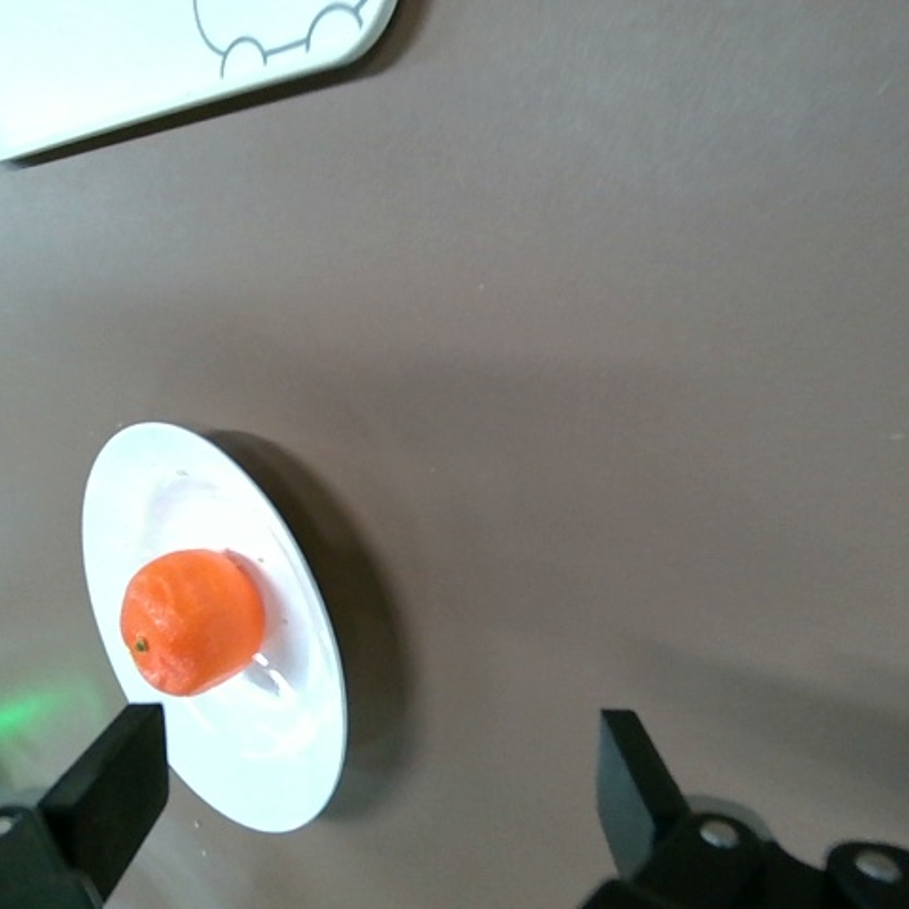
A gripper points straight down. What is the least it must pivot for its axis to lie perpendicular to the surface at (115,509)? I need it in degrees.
22
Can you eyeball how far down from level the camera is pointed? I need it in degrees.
50
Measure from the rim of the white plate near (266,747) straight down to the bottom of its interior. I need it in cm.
3
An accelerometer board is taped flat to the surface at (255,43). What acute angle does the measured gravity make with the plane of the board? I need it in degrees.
87
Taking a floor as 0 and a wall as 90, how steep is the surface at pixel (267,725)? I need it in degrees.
20
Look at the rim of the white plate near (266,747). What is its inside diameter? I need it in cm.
21
